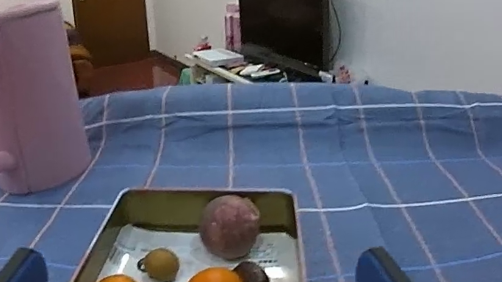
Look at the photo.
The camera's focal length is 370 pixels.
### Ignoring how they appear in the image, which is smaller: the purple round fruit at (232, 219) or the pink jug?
purple round fruit

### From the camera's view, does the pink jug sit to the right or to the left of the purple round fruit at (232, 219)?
left

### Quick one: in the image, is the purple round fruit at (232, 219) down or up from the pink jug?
down

